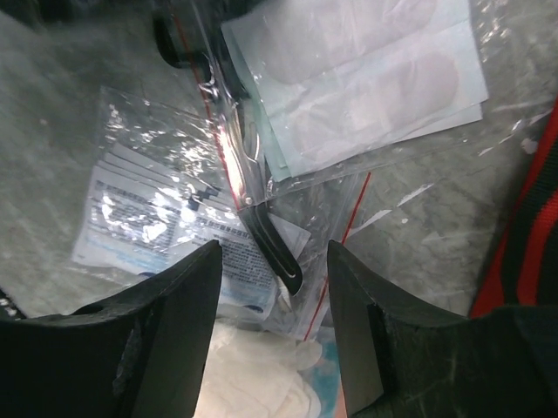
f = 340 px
Between the point at <527, 28> and the point at <3, 286>, the one closer to the camera is the point at <527, 28>.
Between the point at <380, 94> and the point at <430, 290>, the one closer to the camera is the point at <380, 94>.
Between the point at <137, 309> and the point at <170, 212>, the one closer to the camera is the point at <137, 309>.
In the real scene, the point at <3, 286> and the point at <312, 141> are separated by 17.9cm, point to point.
Seen from the camera, the point at <312, 141> lies at a depth of 13.8cm.
The estimated distance from the point at <170, 212> to the point at <137, 309> is 8.6cm.
